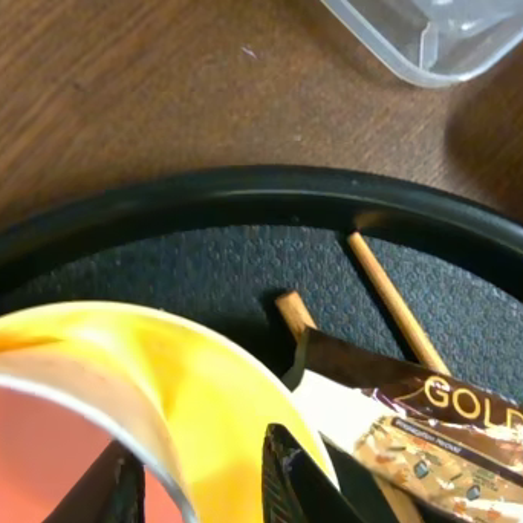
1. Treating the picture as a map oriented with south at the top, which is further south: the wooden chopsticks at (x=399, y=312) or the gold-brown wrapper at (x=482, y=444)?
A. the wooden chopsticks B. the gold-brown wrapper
A.
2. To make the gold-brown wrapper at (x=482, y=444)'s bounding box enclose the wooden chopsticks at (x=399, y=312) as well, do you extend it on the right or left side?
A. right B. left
B.
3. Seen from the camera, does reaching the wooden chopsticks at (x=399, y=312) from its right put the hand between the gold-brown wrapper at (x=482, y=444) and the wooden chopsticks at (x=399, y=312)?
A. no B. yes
B.
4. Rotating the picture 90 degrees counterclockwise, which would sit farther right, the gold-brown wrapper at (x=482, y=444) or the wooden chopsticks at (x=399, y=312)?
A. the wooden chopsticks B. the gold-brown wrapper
B.
